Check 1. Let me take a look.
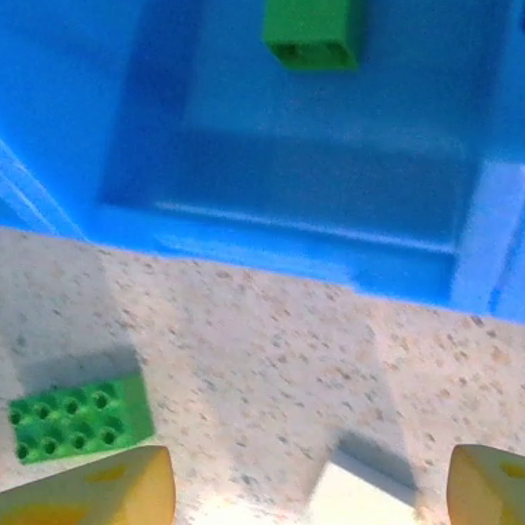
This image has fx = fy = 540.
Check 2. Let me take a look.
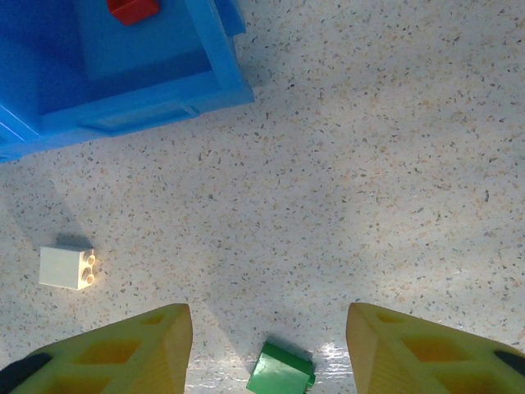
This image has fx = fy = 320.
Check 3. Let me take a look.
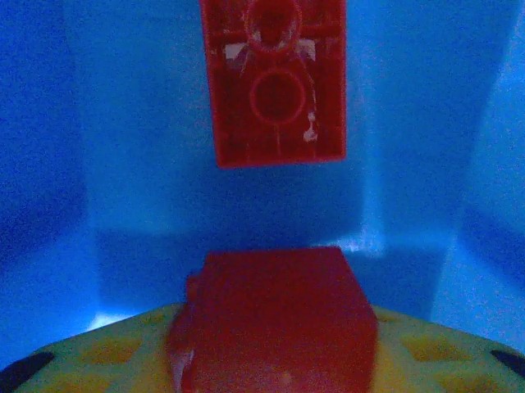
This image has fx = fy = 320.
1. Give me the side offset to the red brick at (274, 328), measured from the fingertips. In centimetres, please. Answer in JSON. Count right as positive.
{"right_cm": 0.1}
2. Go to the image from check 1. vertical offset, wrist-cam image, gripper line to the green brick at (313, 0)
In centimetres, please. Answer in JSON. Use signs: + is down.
{"down_cm": -7.5}
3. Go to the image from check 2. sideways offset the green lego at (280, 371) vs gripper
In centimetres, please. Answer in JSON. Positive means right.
{"right_cm": 1.0}
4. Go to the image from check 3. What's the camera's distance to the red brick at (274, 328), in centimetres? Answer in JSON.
{"estimate_cm": 6.5}
